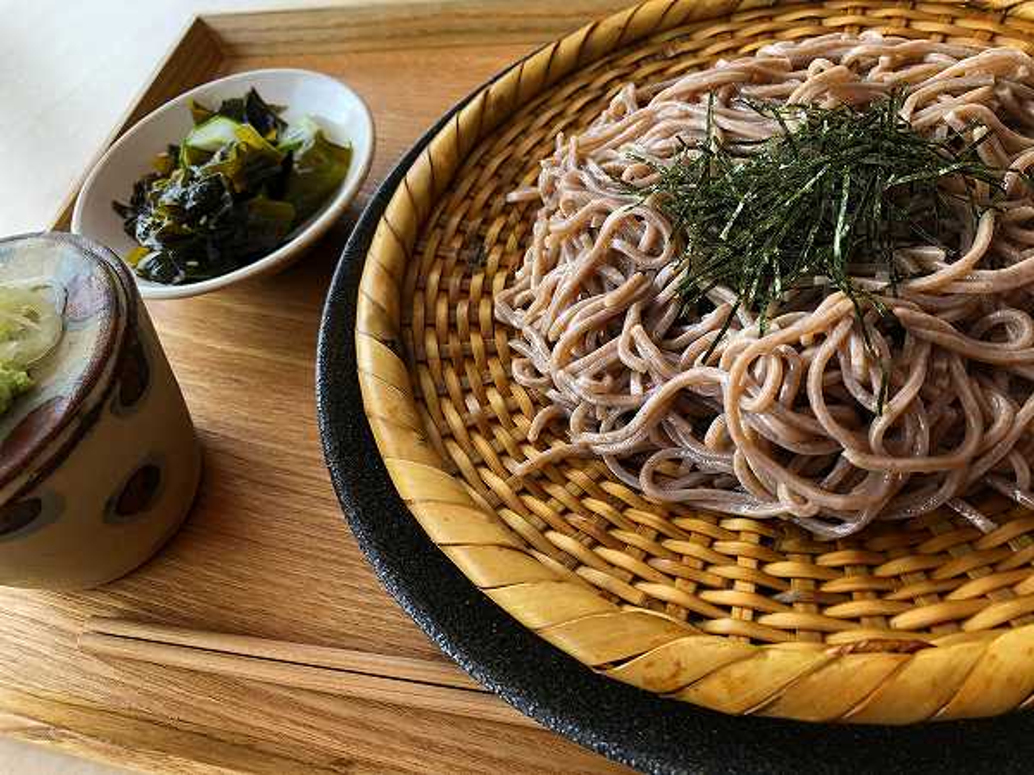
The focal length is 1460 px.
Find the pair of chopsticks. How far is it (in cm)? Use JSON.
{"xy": [300, 667], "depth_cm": 37.8}
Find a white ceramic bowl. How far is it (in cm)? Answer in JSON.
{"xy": [176, 124], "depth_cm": 50.8}
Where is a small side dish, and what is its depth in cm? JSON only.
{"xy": [230, 190], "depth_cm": 46.1}
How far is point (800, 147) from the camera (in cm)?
37.4
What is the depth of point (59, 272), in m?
0.39
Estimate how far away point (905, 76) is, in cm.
39.6
